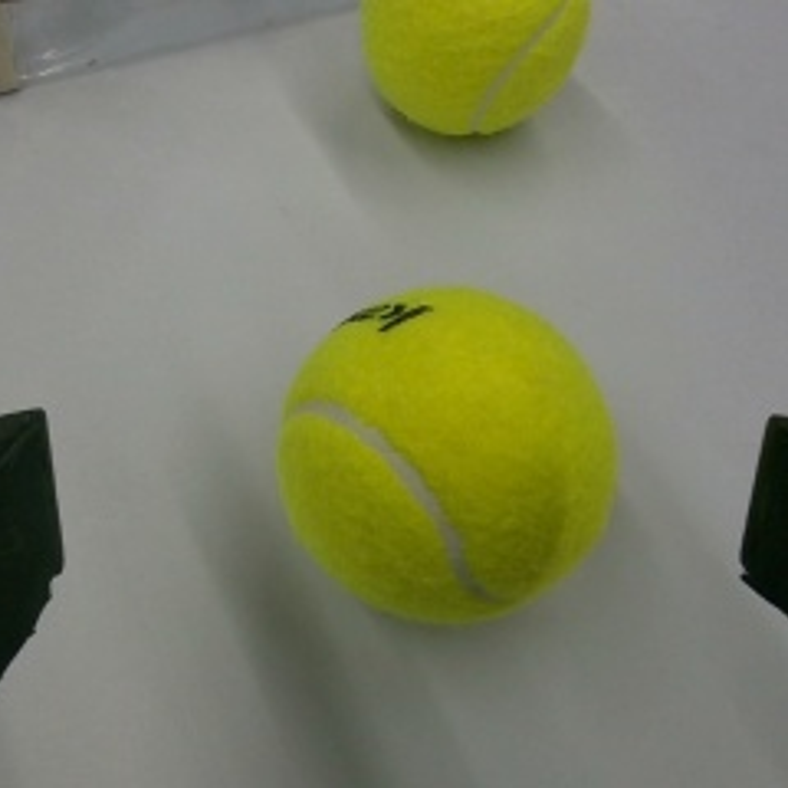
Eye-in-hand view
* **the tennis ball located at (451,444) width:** 0.061 m
